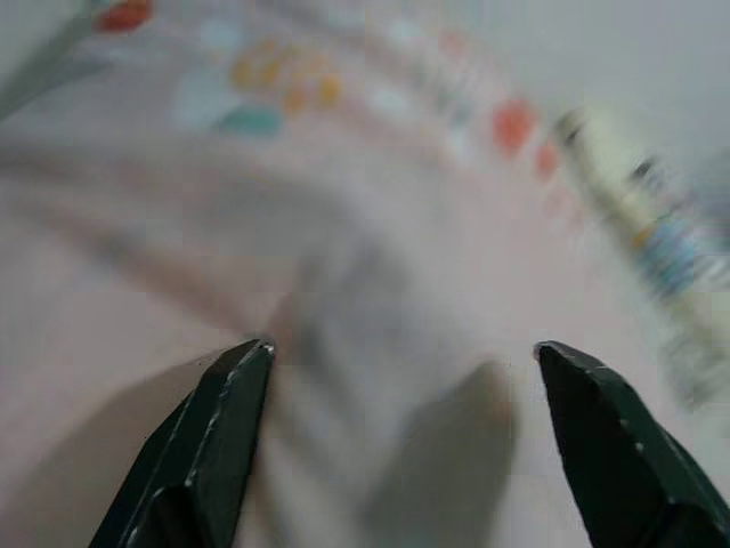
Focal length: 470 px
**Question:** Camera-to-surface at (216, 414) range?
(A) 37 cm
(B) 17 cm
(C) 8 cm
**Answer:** (C)

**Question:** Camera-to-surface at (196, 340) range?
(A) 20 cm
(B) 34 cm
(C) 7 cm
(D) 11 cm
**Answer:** (D)

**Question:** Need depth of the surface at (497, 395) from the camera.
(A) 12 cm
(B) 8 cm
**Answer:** (A)

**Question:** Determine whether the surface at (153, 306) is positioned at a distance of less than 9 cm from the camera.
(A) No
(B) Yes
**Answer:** (A)

